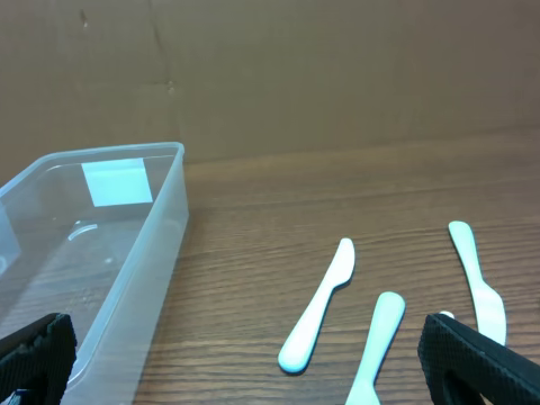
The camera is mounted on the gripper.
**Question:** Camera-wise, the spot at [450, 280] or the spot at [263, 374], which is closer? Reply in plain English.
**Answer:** Between the spot at [450, 280] and the spot at [263, 374], the one closer to the camera is the spot at [263, 374].

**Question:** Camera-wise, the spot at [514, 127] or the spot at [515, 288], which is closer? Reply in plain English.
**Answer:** Between the spot at [514, 127] and the spot at [515, 288], the one closer to the camera is the spot at [515, 288].

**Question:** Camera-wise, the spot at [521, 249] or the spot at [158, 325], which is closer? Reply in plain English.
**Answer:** Between the spot at [521, 249] and the spot at [158, 325], the one closer to the camera is the spot at [158, 325].

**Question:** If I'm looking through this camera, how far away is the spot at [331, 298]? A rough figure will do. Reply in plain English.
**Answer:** Relative to the camera, the spot at [331, 298] sits at a depth of 34 centimeters.

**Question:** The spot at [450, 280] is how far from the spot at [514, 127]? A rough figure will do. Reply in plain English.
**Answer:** A string stretched from the spot at [514, 127] to the spot at [450, 280] would measure 42 centimeters.

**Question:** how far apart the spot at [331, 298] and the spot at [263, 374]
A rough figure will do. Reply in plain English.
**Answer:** The spot at [263, 374] lies at a distance from the spot at [331, 298] of about 10 centimeters.

